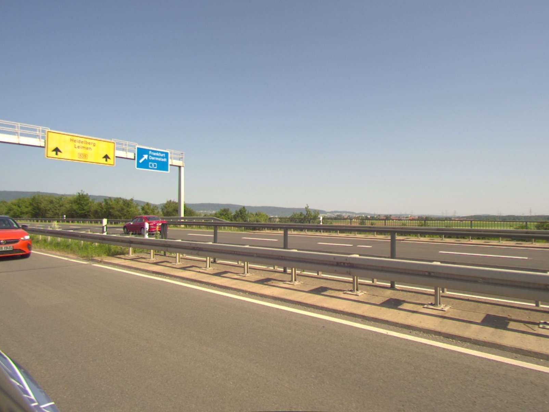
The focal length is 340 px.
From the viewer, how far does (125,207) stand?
172 feet

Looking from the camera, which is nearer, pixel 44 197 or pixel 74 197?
pixel 74 197

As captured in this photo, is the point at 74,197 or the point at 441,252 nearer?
the point at 441,252

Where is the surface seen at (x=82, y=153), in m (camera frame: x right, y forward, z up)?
(-15.95, 29.35, 4.28)

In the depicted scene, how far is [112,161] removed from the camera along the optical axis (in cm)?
3112

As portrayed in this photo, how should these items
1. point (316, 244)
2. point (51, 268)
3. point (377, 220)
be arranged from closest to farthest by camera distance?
point (51, 268) < point (316, 244) < point (377, 220)

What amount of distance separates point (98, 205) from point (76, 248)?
4979 centimetres

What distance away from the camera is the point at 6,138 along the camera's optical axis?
25.8 m

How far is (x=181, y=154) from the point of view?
3729 centimetres

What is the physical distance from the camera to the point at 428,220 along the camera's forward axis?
19.4 meters

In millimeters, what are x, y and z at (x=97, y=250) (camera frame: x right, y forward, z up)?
(-5651, 11268, -1378)

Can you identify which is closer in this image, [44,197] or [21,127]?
[21,127]

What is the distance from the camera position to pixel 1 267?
32.6 ft

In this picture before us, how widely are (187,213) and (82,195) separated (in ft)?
100

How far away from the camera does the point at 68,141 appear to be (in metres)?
28.5

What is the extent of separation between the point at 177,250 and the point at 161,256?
9.19 ft

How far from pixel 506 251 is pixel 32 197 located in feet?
290

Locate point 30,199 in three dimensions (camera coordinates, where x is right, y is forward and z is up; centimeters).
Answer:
(-5292, 7694, 131)

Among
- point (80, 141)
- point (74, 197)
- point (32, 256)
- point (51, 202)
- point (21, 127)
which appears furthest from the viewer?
point (51, 202)

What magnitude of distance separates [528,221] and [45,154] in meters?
32.2

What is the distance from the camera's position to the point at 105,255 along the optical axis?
11084 mm

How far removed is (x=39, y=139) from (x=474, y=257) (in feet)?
99.2

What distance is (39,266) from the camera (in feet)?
32.4
